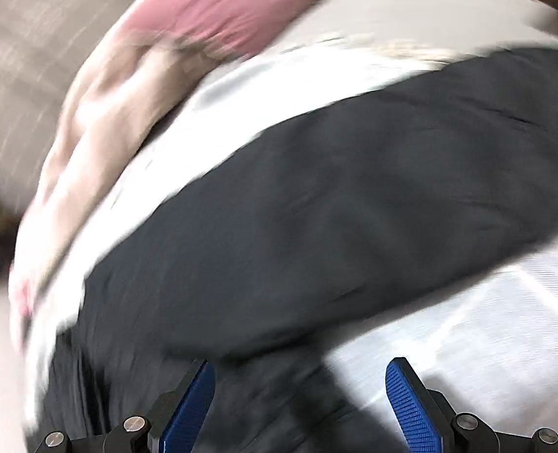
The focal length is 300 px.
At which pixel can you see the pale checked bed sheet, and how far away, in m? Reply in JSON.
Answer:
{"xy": [521, 332], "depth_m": 0.108}

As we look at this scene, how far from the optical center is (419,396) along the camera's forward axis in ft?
0.25

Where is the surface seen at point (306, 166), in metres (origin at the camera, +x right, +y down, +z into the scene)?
(0.020, -0.045, 0.223)

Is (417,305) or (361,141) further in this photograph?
(361,141)

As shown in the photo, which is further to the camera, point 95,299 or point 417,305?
point 95,299

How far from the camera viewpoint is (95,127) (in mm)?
581

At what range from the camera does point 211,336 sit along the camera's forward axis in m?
0.19

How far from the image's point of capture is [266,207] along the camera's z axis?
22.1cm

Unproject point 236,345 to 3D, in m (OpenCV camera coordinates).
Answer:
(-0.026, 0.070, 0.169)

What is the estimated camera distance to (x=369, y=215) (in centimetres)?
17.3

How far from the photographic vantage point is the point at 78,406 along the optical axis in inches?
10.48

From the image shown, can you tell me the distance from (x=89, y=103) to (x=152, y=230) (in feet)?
1.79

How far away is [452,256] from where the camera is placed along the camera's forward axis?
0.461ft

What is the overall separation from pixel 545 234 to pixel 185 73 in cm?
67.5

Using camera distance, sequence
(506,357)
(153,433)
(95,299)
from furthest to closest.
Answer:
1. (95,299)
2. (506,357)
3. (153,433)

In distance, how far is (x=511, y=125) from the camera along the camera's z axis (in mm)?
152

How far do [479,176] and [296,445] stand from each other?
184mm

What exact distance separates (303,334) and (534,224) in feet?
0.49
